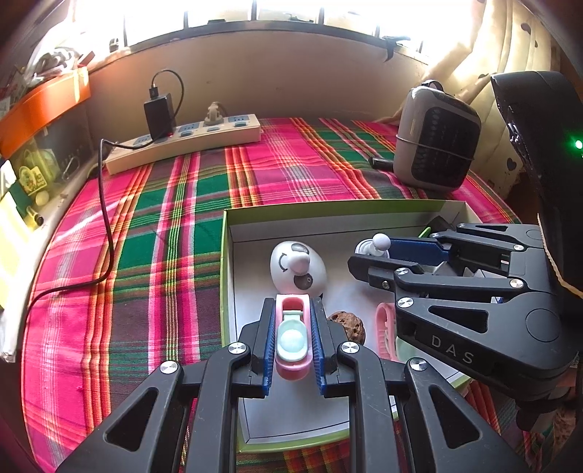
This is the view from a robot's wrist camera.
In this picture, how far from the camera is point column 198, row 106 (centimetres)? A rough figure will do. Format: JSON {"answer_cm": 37}
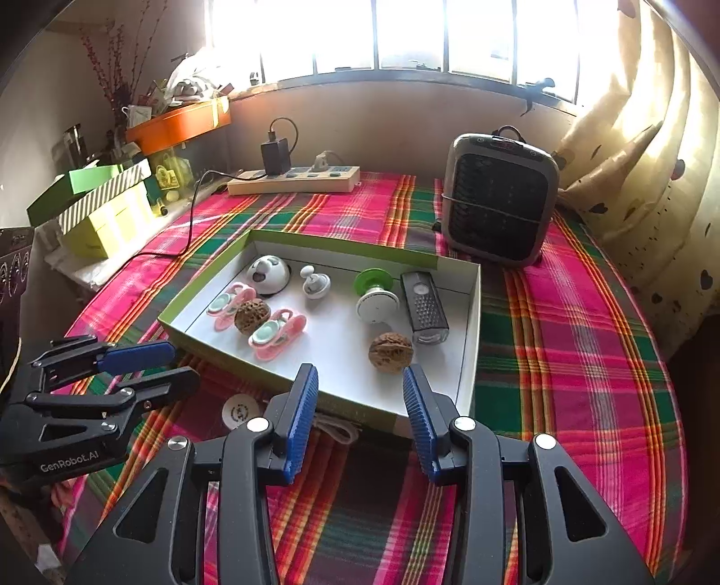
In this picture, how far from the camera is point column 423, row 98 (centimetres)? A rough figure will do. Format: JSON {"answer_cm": 42}
